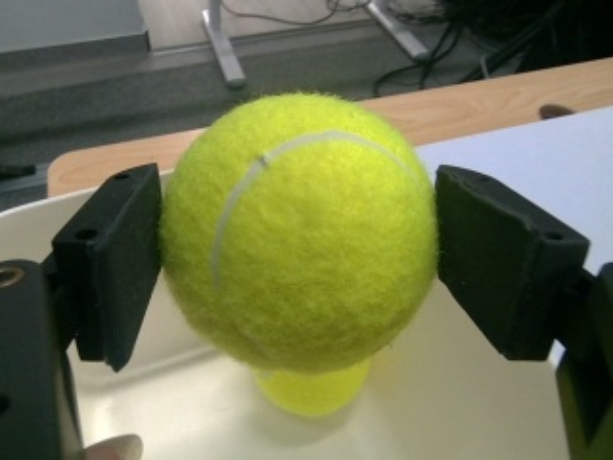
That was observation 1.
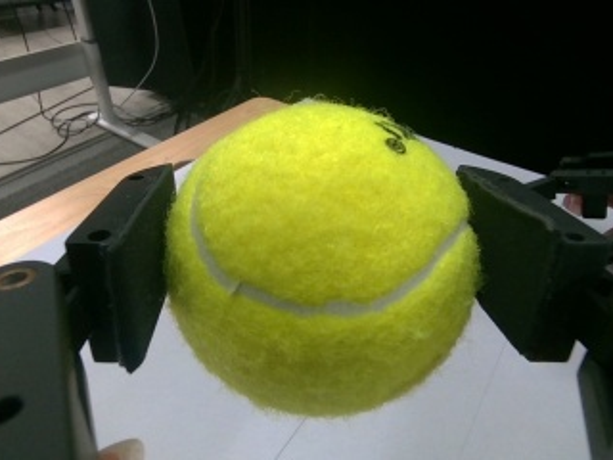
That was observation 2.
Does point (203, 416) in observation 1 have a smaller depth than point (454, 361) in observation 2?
yes

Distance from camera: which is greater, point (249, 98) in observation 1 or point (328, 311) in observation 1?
point (249, 98) in observation 1

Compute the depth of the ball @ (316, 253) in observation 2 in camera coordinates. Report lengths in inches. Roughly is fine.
2

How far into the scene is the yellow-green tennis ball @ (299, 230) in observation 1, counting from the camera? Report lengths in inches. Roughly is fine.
3

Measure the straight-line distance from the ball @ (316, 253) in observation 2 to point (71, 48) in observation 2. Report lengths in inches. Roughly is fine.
82

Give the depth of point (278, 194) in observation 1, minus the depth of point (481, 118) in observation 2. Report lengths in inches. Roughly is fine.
-42

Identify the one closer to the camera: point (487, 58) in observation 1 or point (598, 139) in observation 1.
point (598, 139) in observation 1

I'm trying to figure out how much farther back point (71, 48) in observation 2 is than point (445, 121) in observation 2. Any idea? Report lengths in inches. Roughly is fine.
19

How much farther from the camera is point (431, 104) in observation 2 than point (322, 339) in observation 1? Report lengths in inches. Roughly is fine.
45

